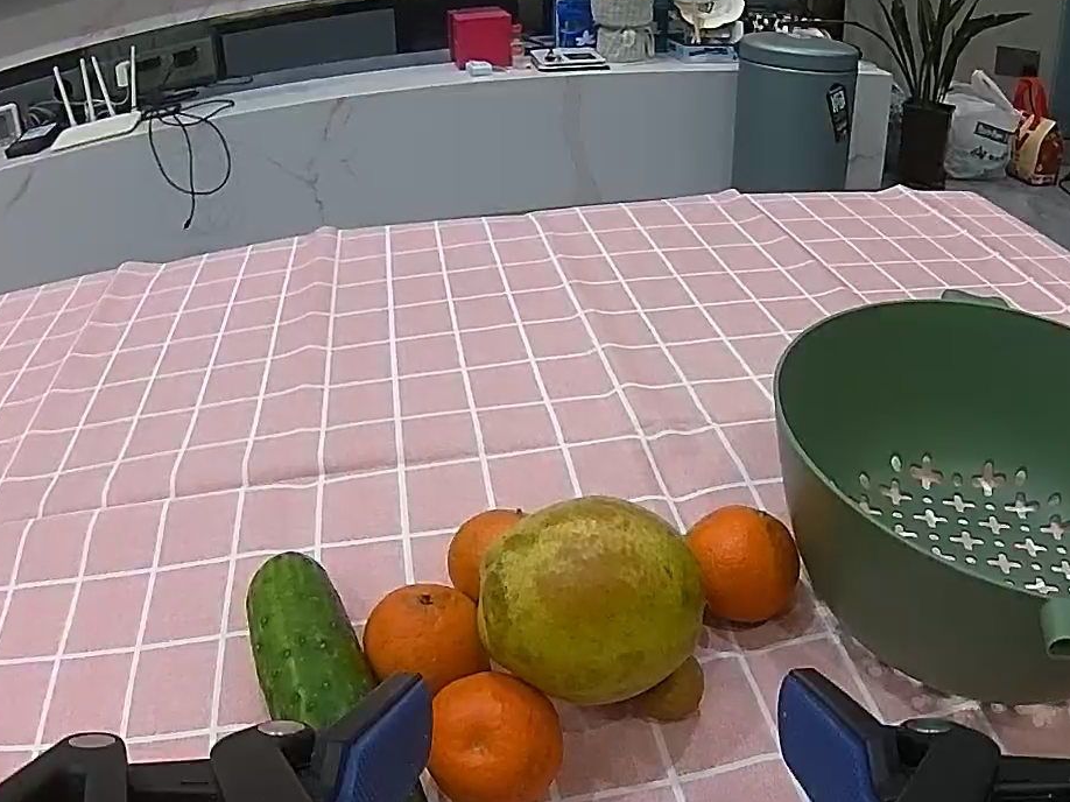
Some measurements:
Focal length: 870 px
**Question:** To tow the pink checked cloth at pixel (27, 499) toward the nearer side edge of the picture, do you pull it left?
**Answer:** yes

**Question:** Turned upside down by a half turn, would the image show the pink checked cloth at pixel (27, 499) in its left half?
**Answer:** no

